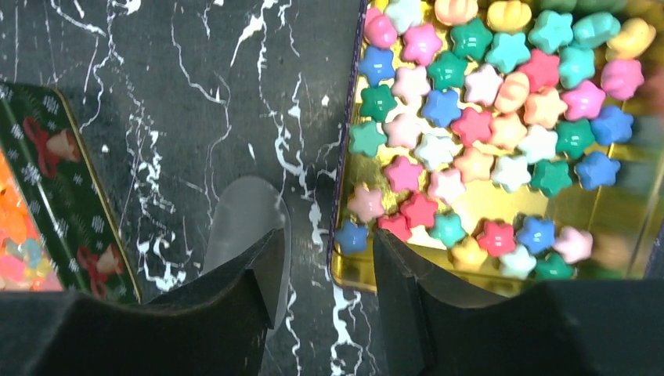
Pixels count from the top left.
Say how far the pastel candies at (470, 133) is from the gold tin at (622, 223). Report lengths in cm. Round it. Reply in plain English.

Around 11 centimeters.

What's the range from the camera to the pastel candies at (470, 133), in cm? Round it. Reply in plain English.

20 centimeters.

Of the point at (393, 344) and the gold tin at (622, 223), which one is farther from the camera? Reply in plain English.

The gold tin at (622, 223), I'd say.

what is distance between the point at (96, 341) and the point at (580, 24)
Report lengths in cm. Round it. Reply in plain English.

Estimated: 25 centimeters.

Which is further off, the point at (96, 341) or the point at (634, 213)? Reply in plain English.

It would be the point at (634, 213).

